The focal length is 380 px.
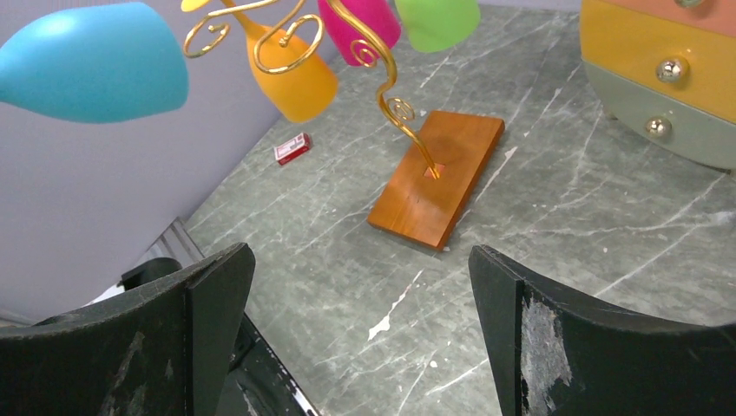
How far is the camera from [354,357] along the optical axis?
46.6cm

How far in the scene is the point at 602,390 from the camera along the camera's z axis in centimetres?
6.4

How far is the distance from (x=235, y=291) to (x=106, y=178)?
69.9 centimetres

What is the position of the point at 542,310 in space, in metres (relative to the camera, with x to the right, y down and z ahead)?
(0.038, 0.024, 0.085)

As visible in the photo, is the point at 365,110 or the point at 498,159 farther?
the point at 365,110

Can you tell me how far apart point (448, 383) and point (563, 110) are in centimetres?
38.9

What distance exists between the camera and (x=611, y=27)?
1.197ft

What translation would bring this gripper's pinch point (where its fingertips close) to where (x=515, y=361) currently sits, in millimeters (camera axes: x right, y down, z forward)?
(44, 23, -48)

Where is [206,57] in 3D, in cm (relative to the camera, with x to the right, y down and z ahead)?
(-31.5, -27.8, 69.8)

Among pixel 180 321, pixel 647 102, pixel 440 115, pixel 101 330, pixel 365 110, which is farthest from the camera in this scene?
pixel 365 110

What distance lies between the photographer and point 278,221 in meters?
0.65

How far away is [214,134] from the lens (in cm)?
76.8

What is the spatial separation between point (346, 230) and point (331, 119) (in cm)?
26.9

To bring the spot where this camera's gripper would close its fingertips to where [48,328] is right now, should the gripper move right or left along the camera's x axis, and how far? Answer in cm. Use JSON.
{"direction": "left", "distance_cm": 5.1}

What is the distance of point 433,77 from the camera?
0.67 meters

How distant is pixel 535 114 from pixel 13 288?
907mm

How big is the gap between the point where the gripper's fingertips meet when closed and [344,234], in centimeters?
42.8

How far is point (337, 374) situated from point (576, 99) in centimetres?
48.7

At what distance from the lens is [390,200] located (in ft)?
1.78

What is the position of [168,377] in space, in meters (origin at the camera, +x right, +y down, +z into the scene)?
(-0.049, 0.041, 0.089)

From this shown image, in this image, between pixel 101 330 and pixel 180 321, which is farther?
pixel 180 321

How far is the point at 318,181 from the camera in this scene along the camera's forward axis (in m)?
0.66

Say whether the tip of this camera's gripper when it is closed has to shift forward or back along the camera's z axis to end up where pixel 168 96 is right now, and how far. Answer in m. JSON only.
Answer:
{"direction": "forward", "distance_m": 0.145}

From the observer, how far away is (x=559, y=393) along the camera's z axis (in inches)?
3.08

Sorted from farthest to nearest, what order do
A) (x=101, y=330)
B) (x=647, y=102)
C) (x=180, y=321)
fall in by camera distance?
1. (x=647, y=102)
2. (x=180, y=321)
3. (x=101, y=330)

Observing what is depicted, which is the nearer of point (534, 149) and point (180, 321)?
point (180, 321)

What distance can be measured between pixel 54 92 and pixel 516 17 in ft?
2.20
